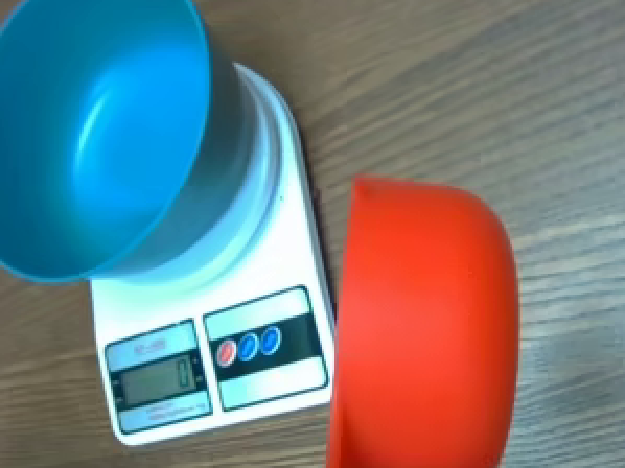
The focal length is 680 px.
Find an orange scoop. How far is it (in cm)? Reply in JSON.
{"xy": [427, 303], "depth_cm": 10.2}
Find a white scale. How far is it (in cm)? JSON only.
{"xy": [214, 324], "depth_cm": 37.9}
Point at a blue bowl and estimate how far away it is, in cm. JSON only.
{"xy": [107, 118], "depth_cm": 40.6}
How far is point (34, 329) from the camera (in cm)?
46.6
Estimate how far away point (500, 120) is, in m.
0.350
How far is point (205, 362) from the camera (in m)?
0.380
